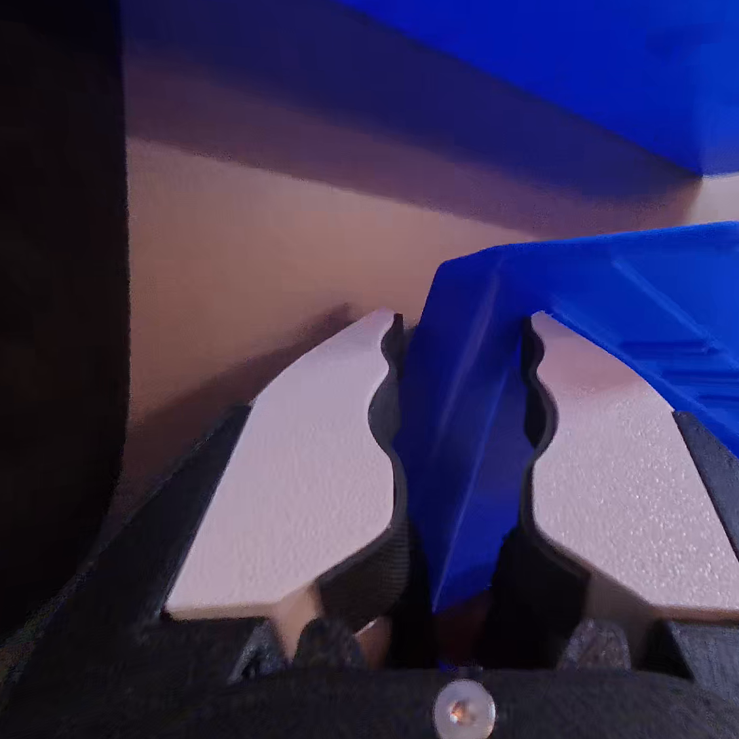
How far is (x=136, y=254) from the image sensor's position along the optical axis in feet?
0.445

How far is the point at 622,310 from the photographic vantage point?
123 mm

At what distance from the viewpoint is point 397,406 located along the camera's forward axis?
0.356ft

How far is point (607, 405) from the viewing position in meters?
0.089

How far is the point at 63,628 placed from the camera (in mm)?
69

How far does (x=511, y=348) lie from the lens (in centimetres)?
12.9

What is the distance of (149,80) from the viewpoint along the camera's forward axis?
0.440 feet

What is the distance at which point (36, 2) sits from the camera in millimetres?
109

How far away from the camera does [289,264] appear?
0.153 m

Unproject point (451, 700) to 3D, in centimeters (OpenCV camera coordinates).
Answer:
(0.9, 3.2, 5.3)

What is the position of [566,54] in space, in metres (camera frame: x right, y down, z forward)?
(0.063, -0.099, 0.152)

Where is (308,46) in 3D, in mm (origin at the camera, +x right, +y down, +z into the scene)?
(-15, -92, 151)
